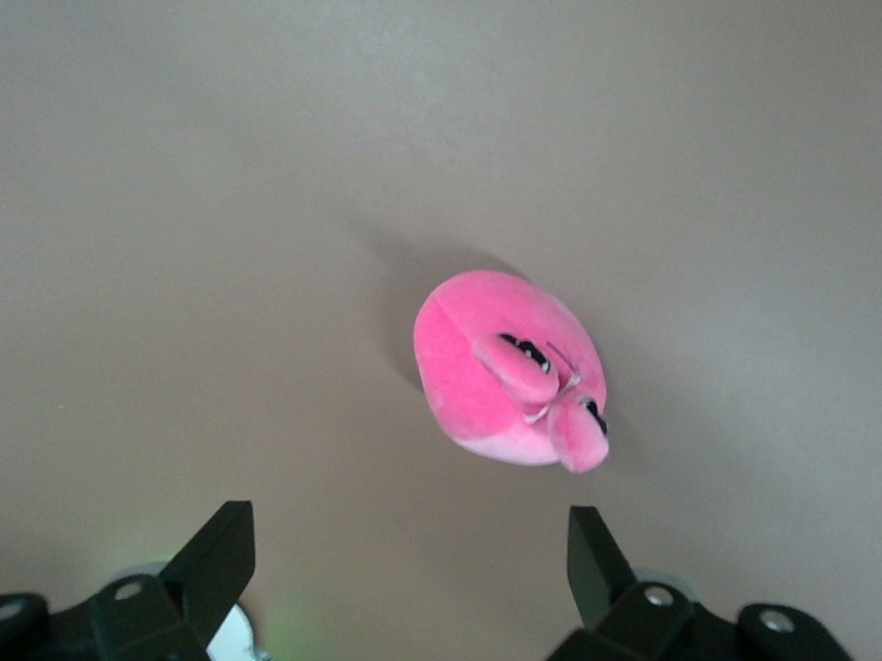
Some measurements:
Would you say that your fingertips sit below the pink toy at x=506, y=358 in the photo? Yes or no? Yes.
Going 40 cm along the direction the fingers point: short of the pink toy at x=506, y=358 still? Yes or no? No.
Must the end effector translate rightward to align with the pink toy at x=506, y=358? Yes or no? Yes.
